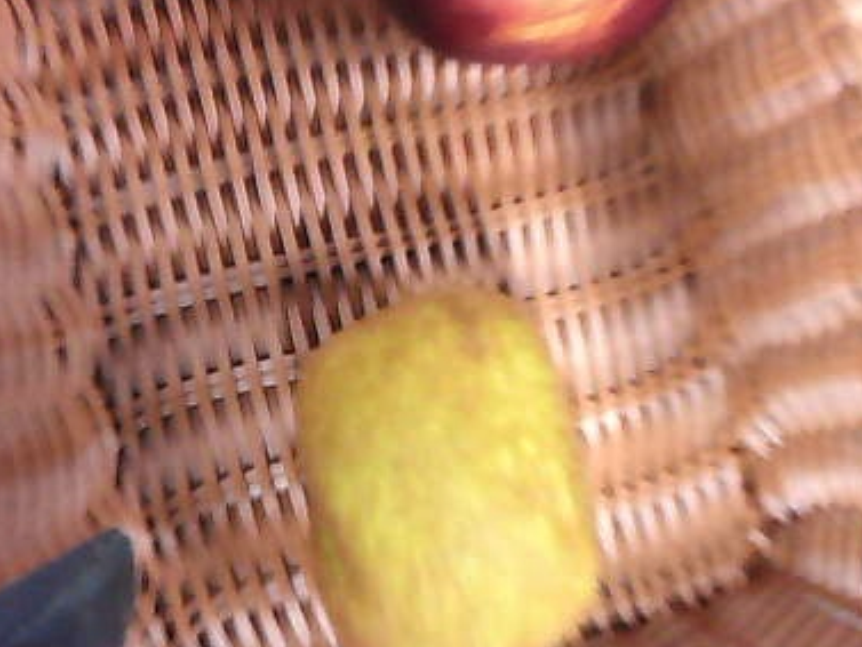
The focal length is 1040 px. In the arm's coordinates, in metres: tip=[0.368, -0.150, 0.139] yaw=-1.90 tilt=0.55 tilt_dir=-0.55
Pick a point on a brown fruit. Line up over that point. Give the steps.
Brown fruit: pixel (440, 481)
Spot straight below the gripper: (472, 536)
Error right in the picture ~ -0.006 m
Error up in the picture ~ 0.008 m
Picture right, in the arm's axes = (cos(yaw), sin(yaw)) = (cos(-1.90), sin(-1.90)) = (-0.323, -0.946)
Picture up, in the arm's axes = (-sin(yaw), cos(yaw)) = (0.946, -0.323)
Move = error right * picture right + error up * picture up = -0.006 * (-0.323, -0.946) + 0.008 * (0.946, -0.323) = (0.010, 0.003) m
Target = tip + move = (0.368, -0.150) + (0.010, 0.003) = (0.378, -0.147) m
Length of the move = sqrt(0.010**2 + 0.003**2) = 0.010 m
Lined up already (within 0.02 m)? 0.010 < 0.02, so yes
